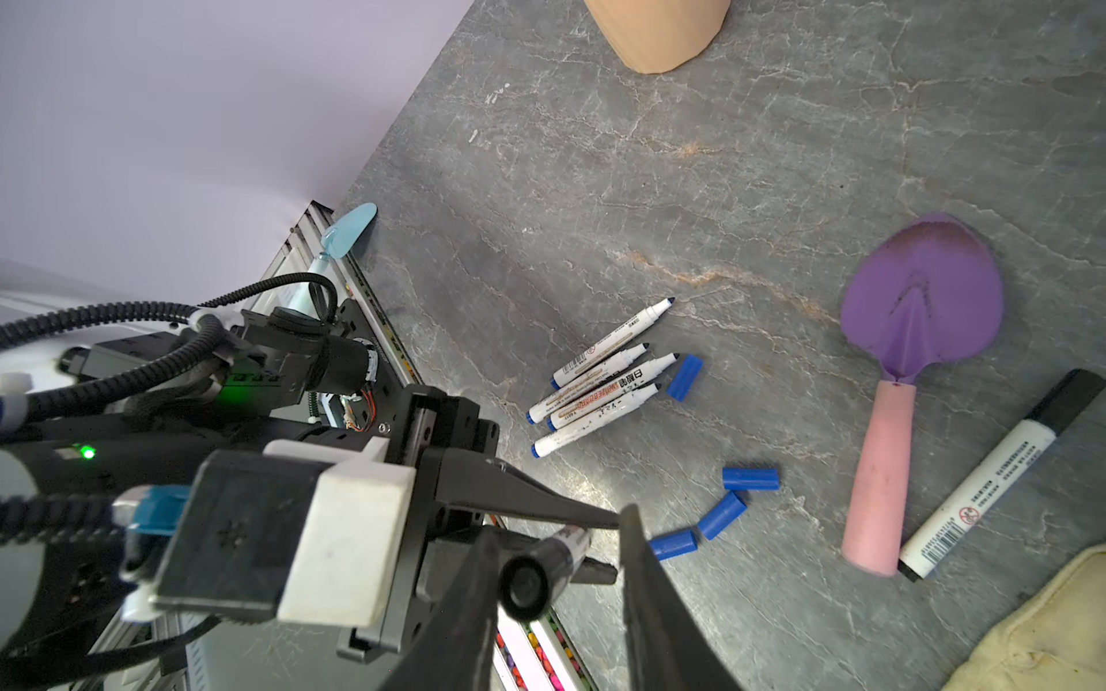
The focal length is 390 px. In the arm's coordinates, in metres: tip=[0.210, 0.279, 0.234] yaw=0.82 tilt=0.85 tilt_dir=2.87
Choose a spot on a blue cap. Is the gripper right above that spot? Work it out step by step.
Blue cap: pixel (677, 390)
Spot straight below the gripper: (555, 553)
Error right in the picture ≈ -0.006 m (measured in the arm's xy plane; from this camera angle, the point appears right of the landing spot)
Error up in the picture ≈ 0.061 m
Picture right, in the arm's axes = (cos(yaw), sin(yaw)) = (cos(0.82), sin(0.82)) = (0.682, 0.731)
Picture up, in the arm's axes = (-sin(yaw), cos(yaw)) = (-0.731, 0.682)
Move = error right × picture right + error up × picture up = -0.006 × (0.682, 0.731) + 0.061 × (-0.731, 0.682) = (-0.049, 0.037) m
Target = tip + move = (0.210, 0.279) + (-0.049, 0.037) = (0.161, 0.316) m
Length of the move = √((-0.049)² + 0.037²) = 0.061 m
Lined up (within 0.02 m)? 0.061 ≥ 0.02, so no
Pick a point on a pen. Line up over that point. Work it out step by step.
Pen: pixel (643, 320)
Spot straight below the gripper: (555, 553)
Error right in the picture ≈ -0.029 m (measured in the arm's xy plane; from this camera angle, the point appears right of the landing spot)
Error up in the picture ≈ 0.115 m
Picture right, in the arm's axes = (cos(yaw), sin(yaw)) = (cos(0.82), sin(0.82)) = (0.682, 0.731)
Picture up, in the arm's axes = (-sin(yaw), cos(yaw)) = (-0.731, 0.682)
Move = error right × picture right + error up × picture up = -0.029 × (0.682, 0.731) + 0.115 × (-0.731, 0.682) = (-0.104, 0.057) m
Target = tip + move = (0.210, 0.279) + (-0.104, 0.057) = (0.106, 0.336) m
Length of the move = √((-0.104)² + 0.057²) = 0.119 m
Lined up to begin with (within 0.02 m)? 0.119 ≥ 0.02, so no
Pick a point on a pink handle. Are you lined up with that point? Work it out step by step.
Pink handle: pixel (877, 507)
Spot straight below the gripper: (555, 553)
Error right in the picture ≈ 0.100 m
Error up in the picture ≈ -0.009 m (measured in the arm's xy plane; from this camera angle, the point appears above the landing spot)
Picture right, in the arm's axes = (cos(yaw), sin(yaw)) = (cos(0.82), sin(0.82)) = (0.682, 0.731)
Picture up, in the arm's axes = (-sin(yaw), cos(yaw)) = (-0.731, 0.682)
Move = error right × picture right + error up × picture up = 0.100 × (0.682, 0.731) + (-0.009) × (-0.731, 0.682) = (0.075, 0.067) m
Target = tip + move = (0.210, 0.279) + (0.075, 0.067) = (0.285, 0.346) m
Length of the move = √(0.075² + 0.067²) = 0.101 m
Lined up (within 0.02 m)? 0.101 ≥ 0.02, so no
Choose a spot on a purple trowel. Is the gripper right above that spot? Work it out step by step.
Purple trowel: pixel (923, 296)
Spot straight below the gripper: (555, 553)
Error right in the picture ≈ 0.141 m
Error up in the picture ≈ 0.101 m
Picture right, in the arm's axes = (cos(yaw), sin(yaw)) = (cos(0.82), sin(0.82)) = (0.682, 0.731)
Picture up, in the arm's axes = (-sin(yaw), cos(yaw)) = (-0.731, 0.682)
Move = error right × picture right + error up × picture up = 0.141 × (0.682, 0.731) + 0.101 × (-0.731, 0.682) = (0.022, 0.172) m
Target = tip + move = (0.210, 0.279) + (0.022, 0.172) = (0.232, 0.451) m
Length of the move = √(0.022² + 0.172²) = 0.173 m
Lined up (within 0.02 m)? 0.173 ≥ 0.02, so no
